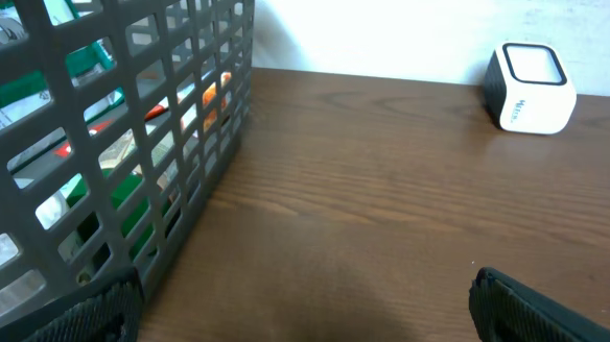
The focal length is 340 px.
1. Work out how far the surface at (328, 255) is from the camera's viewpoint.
11.5 inches
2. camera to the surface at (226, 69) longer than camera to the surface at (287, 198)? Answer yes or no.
No
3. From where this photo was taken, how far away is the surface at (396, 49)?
22.1 inches
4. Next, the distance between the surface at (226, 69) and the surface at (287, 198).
5.4 inches
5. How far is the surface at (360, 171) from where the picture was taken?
15.1 inches
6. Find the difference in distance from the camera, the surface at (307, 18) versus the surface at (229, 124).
8.3 inches
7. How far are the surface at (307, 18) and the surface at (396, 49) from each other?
6.1 inches
